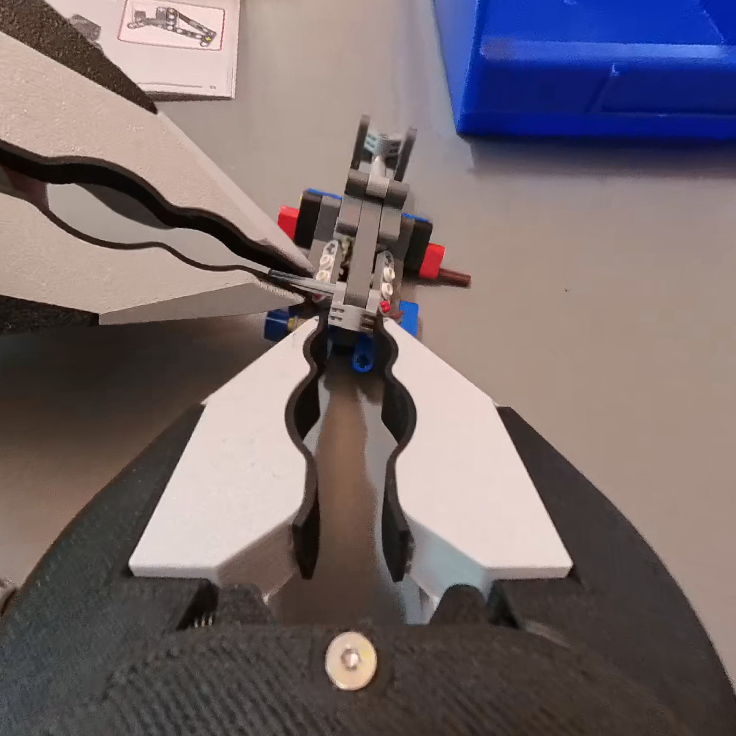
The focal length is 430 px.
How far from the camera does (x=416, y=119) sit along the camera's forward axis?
242 millimetres

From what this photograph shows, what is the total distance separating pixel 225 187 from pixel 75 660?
4.65 inches

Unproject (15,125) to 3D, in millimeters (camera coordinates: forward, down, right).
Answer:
(100, -60, -87)

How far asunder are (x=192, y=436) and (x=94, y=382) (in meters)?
0.111

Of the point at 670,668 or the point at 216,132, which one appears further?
the point at 216,132

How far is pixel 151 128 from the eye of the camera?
116 mm

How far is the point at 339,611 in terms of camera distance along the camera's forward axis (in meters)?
0.142

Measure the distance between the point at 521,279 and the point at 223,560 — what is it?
0.179 meters

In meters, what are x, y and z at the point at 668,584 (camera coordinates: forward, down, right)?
(0.064, 0.030, 0.042)

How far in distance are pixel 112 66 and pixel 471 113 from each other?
15.7cm

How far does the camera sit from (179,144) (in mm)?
119

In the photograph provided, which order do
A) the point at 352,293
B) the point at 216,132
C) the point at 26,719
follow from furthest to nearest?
the point at 216,132, the point at 352,293, the point at 26,719

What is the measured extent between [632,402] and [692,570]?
6.1 centimetres

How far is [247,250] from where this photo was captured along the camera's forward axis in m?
0.135

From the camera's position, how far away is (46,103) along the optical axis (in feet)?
0.339

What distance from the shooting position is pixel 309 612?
14.1 cm

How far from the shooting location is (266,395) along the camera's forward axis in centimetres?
9.6

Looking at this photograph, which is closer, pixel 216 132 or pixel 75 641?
pixel 75 641

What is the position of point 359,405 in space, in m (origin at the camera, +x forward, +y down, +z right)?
(0.171, 0.014, -0.005)

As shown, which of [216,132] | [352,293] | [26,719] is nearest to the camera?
[26,719]

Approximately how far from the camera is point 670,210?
226mm

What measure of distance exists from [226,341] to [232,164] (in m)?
0.104
